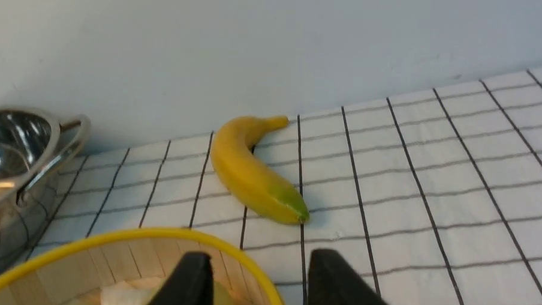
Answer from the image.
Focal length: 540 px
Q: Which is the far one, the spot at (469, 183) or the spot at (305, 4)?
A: The spot at (305, 4)
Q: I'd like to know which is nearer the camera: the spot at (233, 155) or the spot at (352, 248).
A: The spot at (352, 248)
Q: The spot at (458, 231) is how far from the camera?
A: 15.4 in
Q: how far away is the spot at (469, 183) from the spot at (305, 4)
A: 8.9 in
